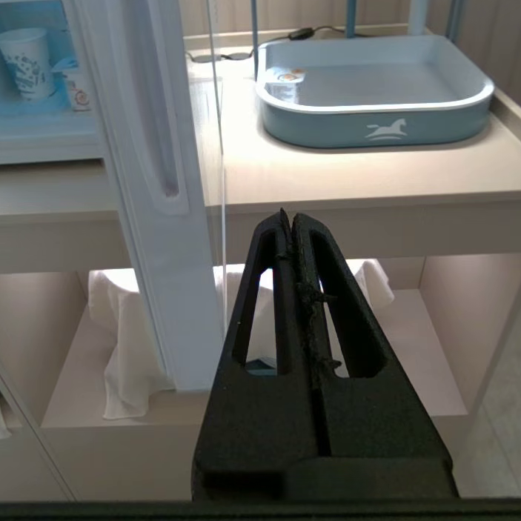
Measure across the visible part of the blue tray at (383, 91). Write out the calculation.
Physical span ≈ 33.7 cm
Edge pixels: (256, 96), (493, 87)
Apparent span = √((493 - 256)² + (96 - 87)²) = 237 px
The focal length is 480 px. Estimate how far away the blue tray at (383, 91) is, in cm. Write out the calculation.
Distance from the camera = focal length × physical span / apparent span = 480 × 33.7 / 237 = 68.3 cm
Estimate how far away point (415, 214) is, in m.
0.597
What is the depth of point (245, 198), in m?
0.589
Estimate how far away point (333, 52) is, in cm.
91.7
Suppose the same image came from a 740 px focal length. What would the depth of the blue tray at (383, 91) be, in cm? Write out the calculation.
Distance from the camera = focal length × physical span / apparent span = 740 × 33.7 / 237 = 105.2 cm
